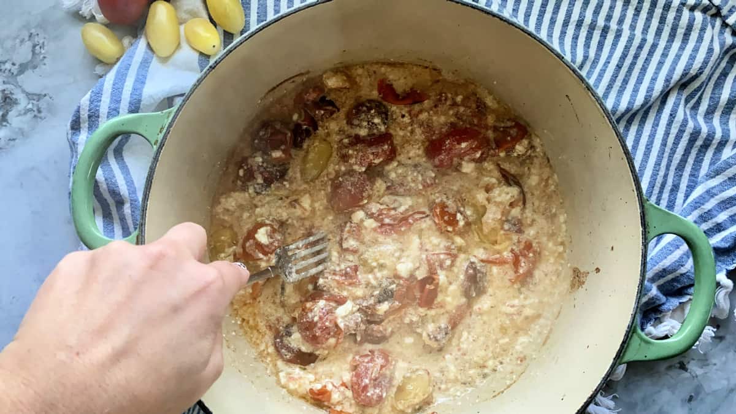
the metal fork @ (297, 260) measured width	2.1 cm
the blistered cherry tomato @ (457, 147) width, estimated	1.8 cm
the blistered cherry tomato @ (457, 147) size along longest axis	3.8 cm
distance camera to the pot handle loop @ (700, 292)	50.3 cm
